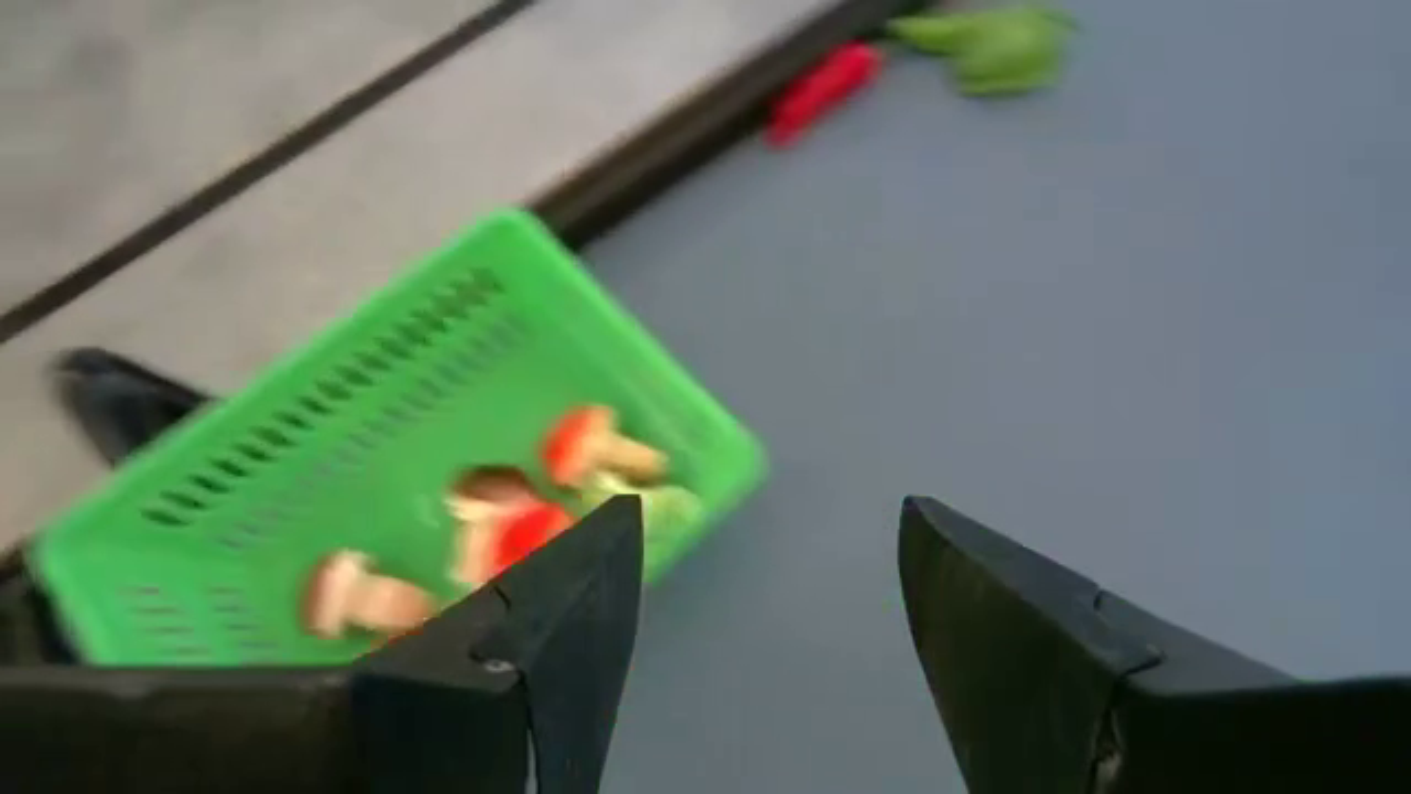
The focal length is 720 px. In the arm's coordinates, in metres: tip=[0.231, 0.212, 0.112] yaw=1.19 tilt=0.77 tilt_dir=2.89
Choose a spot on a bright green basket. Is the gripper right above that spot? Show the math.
Bright green basket: at (331, 486)
Spot straight below the gripper: (796, 622)
Error right in the image ≈ -0.149 m
Error up in the image ≈ 0.043 m
Image right, in the arm's axes = (cos(yaw), sin(yaw)) = (cos(1.19), sin(1.19)) = (0.372, 0.928)
Image up, in the arm's axes = (-sin(yaw), cos(yaw)) = (-0.928, 0.372)
Move = error right · image right + error up · image up = -0.149 · (0.372, 0.928) + 0.043 · (-0.928, 0.372) = (-0.095, -0.122) m
Target = tip + move = (0.231, 0.212) + (-0.095, -0.122) = (0.136, 0.090) m
Distance to move = √((-0.095)² + (-0.122)²) = 0.155 m
Lined up (within 0.02 m)? 0.155 ≥ 0.02, so no
